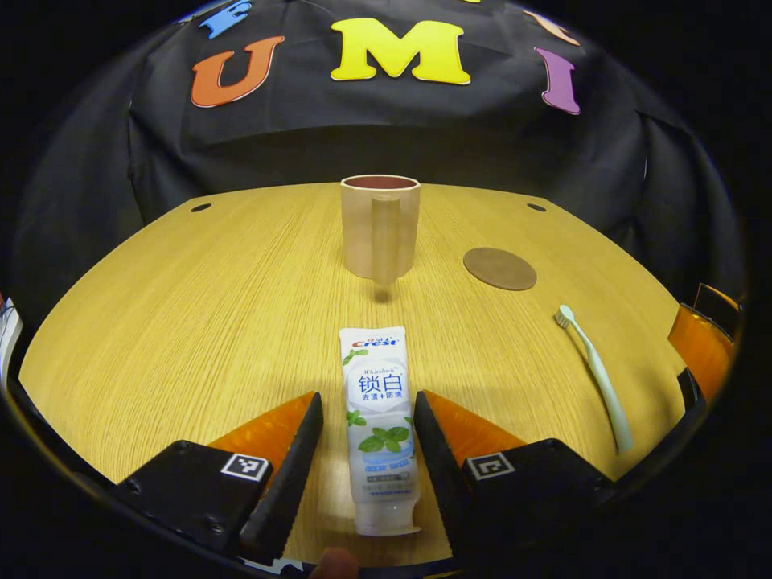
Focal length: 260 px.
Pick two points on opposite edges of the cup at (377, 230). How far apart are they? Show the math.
True size ≈ 6.6 cm
Opposite edges: (342, 230), (416, 230)
Size in pixels = 416 − 342 = 74 px
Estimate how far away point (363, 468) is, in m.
0.10
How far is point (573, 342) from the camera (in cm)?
17.2
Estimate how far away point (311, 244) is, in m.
0.30
